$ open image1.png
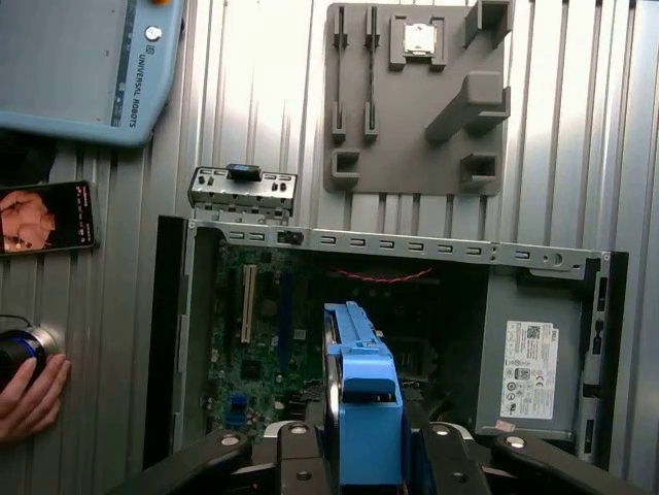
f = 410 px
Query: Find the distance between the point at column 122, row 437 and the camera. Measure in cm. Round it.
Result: 48
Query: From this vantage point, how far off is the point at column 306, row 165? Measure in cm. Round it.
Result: 48
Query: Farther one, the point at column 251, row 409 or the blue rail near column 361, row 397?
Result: point at column 251, row 409
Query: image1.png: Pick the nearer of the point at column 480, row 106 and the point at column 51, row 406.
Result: point at column 480, row 106
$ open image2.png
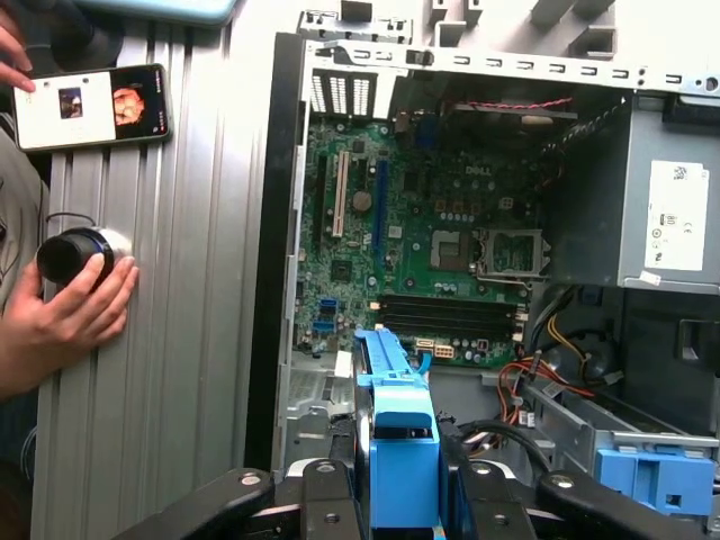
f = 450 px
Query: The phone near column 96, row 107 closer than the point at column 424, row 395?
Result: no
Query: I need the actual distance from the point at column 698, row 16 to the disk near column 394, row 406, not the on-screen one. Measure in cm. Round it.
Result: 59
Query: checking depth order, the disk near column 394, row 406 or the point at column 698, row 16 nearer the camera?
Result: disk near column 394, row 406
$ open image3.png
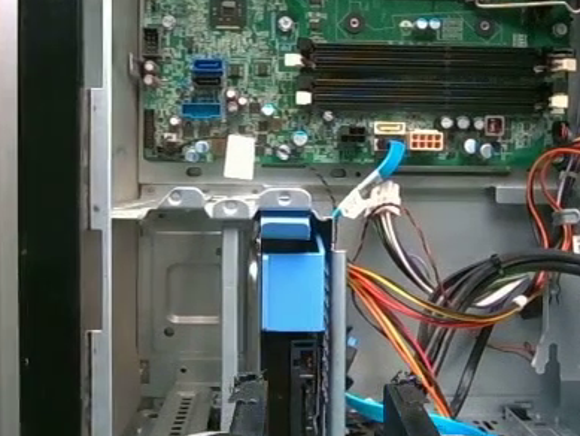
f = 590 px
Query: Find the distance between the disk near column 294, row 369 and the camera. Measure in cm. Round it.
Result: 21
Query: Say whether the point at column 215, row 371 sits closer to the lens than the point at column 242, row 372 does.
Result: no
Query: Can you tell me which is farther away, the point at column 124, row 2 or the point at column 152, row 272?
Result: point at column 152, row 272
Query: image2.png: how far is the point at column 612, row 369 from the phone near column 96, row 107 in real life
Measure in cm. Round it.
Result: 61
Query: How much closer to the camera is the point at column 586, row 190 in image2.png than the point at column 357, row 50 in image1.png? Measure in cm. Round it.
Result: 9
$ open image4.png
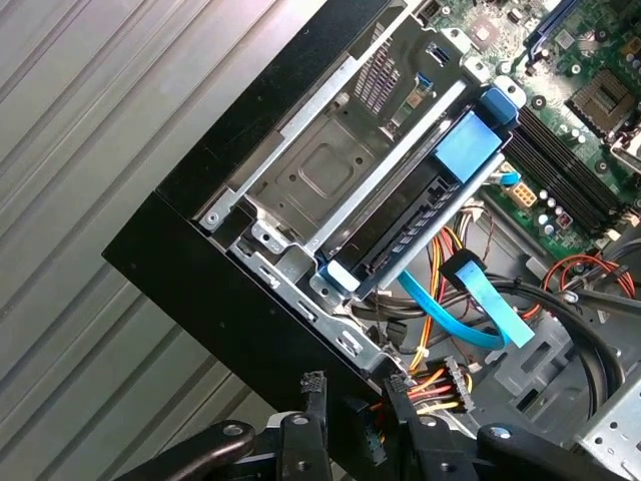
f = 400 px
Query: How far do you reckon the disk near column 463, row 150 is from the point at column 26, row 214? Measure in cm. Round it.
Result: 35
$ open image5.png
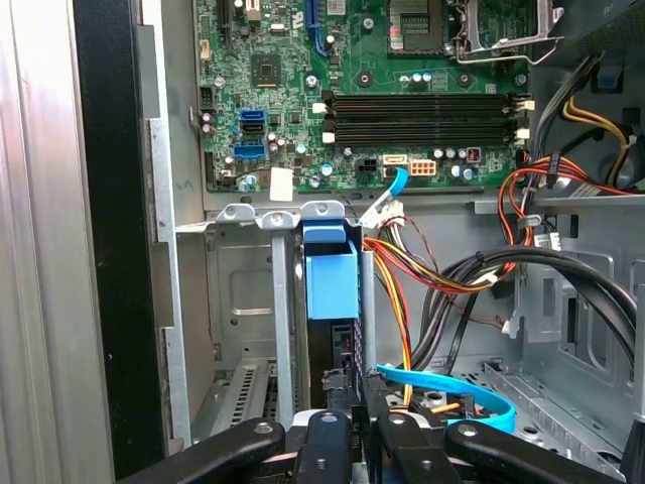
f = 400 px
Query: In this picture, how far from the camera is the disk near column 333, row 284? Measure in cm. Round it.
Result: 16
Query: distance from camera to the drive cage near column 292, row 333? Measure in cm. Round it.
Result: 17
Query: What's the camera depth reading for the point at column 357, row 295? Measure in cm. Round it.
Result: 17
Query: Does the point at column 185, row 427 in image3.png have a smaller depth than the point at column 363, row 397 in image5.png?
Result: no
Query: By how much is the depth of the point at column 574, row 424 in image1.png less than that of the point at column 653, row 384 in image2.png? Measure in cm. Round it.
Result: 10
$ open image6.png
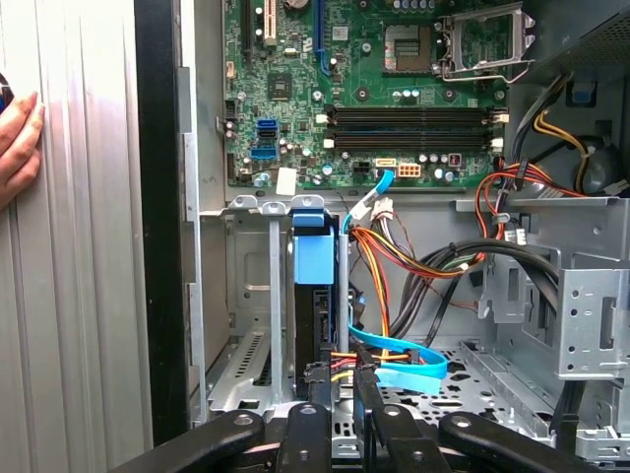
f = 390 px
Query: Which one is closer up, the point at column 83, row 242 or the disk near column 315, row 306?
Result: disk near column 315, row 306
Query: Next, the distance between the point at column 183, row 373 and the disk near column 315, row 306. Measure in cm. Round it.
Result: 8
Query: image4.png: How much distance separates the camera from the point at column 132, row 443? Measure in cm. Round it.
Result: 34
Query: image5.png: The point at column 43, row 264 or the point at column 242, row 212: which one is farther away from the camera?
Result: point at column 43, row 264
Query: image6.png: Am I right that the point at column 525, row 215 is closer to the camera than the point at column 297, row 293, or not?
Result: no
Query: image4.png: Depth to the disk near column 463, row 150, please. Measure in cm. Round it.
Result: 18
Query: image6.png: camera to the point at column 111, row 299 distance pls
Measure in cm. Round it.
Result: 38
